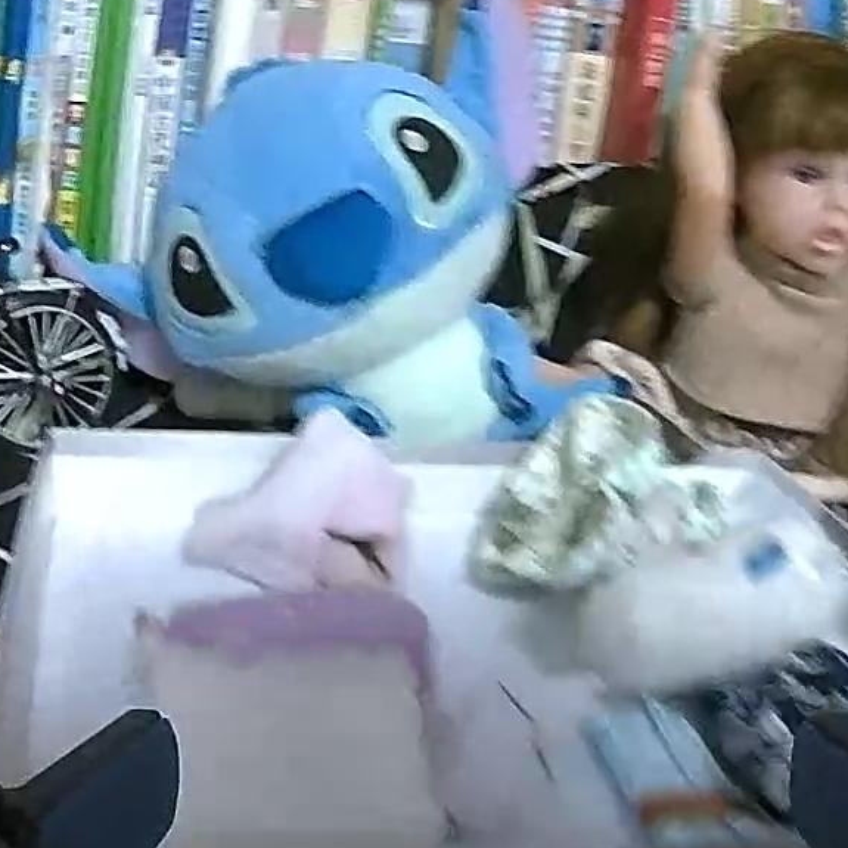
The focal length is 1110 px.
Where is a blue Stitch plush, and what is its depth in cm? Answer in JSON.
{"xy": [338, 211], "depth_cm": 38.3}
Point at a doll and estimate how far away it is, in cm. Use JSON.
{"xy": [773, 291], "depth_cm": 49.4}
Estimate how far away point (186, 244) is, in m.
0.397
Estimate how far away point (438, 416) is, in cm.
44.6
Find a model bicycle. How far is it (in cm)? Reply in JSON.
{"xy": [11, 365], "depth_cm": 44.2}
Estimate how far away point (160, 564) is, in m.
0.376
